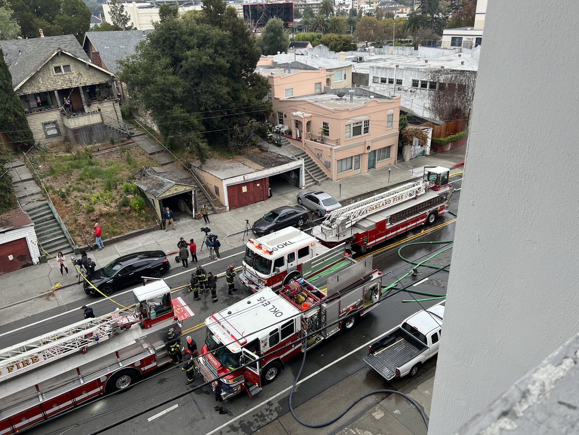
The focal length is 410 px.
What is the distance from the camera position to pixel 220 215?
25.8m

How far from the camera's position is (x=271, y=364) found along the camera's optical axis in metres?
13.2

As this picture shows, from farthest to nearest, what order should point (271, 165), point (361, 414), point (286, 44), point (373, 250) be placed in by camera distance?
point (286, 44)
point (271, 165)
point (373, 250)
point (361, 414)

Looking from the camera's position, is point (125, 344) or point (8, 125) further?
point (8, 125)

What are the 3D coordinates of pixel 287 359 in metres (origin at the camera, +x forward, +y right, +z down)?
(13.88, -0.07, 4.75)

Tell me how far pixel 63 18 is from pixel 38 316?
47789mm

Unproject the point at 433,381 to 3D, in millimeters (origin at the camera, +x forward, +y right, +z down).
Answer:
(13242, 4600, 5234)

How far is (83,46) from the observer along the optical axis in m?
43.8

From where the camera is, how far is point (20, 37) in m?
51.8

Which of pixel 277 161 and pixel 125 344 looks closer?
pixel 125 344

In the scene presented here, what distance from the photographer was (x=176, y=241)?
2275 centimetres

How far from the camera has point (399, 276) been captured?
62.1ft

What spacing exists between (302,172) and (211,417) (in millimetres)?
19319

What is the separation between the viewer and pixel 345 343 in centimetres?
1505

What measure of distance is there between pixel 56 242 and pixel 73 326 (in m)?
10.9

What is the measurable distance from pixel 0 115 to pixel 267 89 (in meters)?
18.6

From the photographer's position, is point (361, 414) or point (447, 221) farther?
point (447, 221)

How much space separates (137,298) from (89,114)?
24.1 metres

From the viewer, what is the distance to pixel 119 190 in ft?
84.0

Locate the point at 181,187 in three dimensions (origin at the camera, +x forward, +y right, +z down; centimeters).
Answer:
(2431, -634, -177)

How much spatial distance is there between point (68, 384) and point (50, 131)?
86.0 ft

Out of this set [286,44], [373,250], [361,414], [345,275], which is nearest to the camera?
[361,414]

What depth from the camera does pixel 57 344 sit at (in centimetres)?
1232
